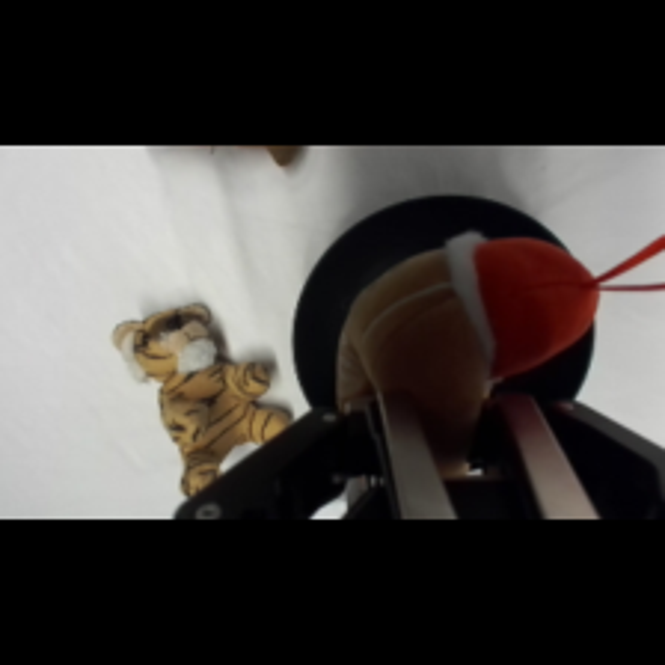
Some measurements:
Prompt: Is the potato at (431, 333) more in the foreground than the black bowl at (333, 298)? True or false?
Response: True

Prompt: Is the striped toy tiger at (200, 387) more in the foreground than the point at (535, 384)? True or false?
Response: False

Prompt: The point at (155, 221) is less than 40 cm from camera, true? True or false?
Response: True

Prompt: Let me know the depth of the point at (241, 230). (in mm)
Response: 267 mm

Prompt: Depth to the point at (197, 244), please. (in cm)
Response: 27.5 cm

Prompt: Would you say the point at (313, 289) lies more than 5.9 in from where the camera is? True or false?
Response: True

